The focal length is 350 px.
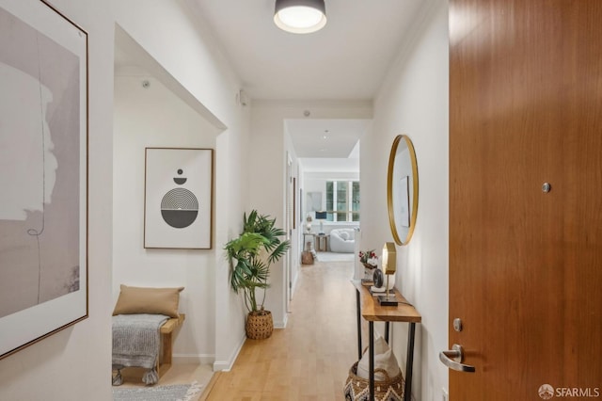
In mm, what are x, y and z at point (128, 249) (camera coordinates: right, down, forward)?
(-1556, 445, 3172)

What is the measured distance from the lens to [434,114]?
1944 millimetres

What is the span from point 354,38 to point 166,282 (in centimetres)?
257

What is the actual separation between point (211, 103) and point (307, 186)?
9411mm

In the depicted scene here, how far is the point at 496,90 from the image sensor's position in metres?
0.88

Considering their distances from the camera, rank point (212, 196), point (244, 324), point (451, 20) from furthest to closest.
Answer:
point (244, 324)
point (212, 196)
point (451, 20)

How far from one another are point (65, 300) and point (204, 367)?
2465 mm

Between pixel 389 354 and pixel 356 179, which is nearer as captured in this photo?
pixel 389 354

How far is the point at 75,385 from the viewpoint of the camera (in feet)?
3.47

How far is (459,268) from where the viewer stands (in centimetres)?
108

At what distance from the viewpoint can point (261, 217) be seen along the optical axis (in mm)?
3783

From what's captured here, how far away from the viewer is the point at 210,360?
10.5 ft

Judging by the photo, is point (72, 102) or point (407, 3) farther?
point (407, 3)

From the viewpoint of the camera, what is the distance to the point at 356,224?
11.7 metres

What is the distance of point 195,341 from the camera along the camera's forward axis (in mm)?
3215

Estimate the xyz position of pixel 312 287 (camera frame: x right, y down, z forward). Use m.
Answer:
(0.21, 1.57, 6.37)

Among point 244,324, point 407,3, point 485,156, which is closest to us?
point 485,156

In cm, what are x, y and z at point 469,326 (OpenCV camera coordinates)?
(48, 36, 101)

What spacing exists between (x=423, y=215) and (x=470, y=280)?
1164 millimetres

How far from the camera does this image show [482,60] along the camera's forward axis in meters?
0.95

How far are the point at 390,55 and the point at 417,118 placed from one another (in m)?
0.90

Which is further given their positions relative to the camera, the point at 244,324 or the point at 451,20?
the point at 244,324

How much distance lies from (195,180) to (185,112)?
2.04ft
